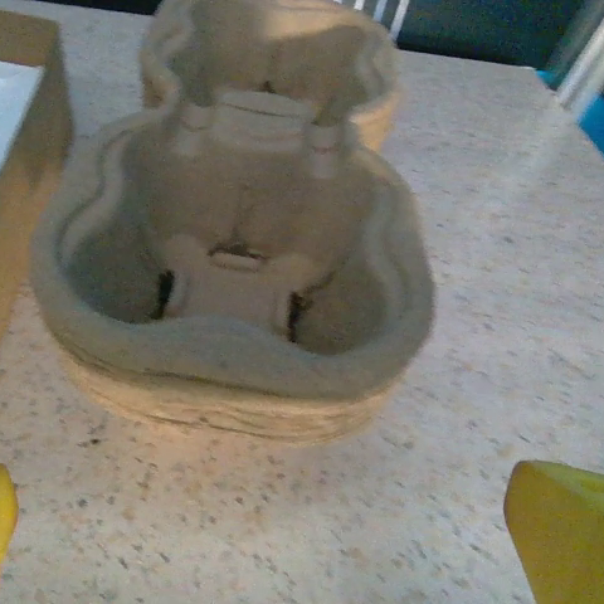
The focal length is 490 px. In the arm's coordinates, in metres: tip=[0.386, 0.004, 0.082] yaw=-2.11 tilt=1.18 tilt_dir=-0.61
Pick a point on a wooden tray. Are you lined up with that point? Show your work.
Wooden tray: at (0, 240)
Spot straight below the gripper: (222, 577)
Error right in the picture ≈ -0.085 m
Error up in the picture ≈ 0.095 m
Picture right, in the arm's axes = (cos(yaw), sin(yaw)) = (cos(-2.11), sin(-2.11)) = (-0.513, -0.858)
Picture up, in the arm's axes = (-sin(yaw), cos(yaw)) = (0.858, -0.513)
Move = error right · picture right + error up · picture up = -0.085 · (-0.513, -0.858) + 0.095 · (0.858, -0.513) = (0.125, 0.024) m
Target = tip + move = (0.386, 0.004) + (0.125, 0.024) = (0.511, 0.028) m
Distance to move = √(0.125² + 0.024²) = 0.127 m
Lined up (within 0.02 m)? 0.127 ≥ 0.02, so no
